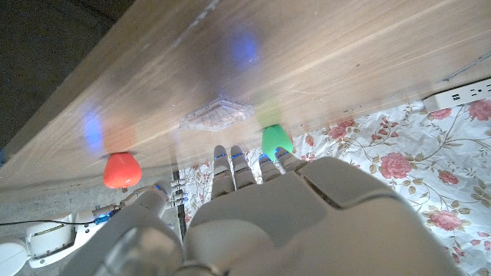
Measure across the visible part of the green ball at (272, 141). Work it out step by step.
True size ≈ 6.1 cm
Opposite edges: (262, 148), (286, 134)
Size in pixels = √((286 − 262)² + (148 − 134)²) = 28 px
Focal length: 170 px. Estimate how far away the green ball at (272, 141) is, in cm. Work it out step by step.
Distance from the camera = focal length × true size / size in pixels = 170 × 6.1 / 28 = 37.0 cm
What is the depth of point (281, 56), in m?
0.13
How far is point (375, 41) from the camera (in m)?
0.14
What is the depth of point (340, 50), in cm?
14.6
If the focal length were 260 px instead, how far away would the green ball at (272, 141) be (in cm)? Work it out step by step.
Distance from the camera = focal length × true size / size in pixels = 260 × 6.1 / 28 = 56.6 cm
